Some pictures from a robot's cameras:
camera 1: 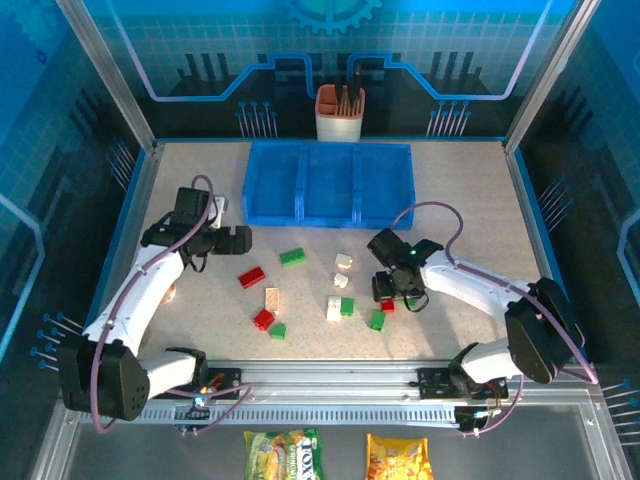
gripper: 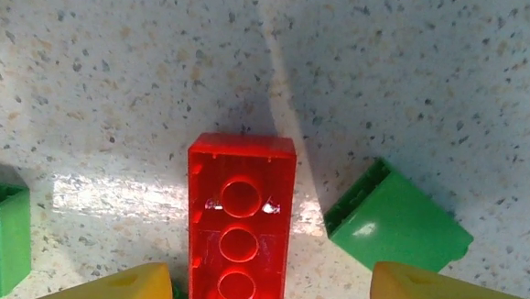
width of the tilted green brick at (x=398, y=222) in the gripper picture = 4.1 centimeters
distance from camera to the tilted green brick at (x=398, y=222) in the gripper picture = 11.8 centimeters
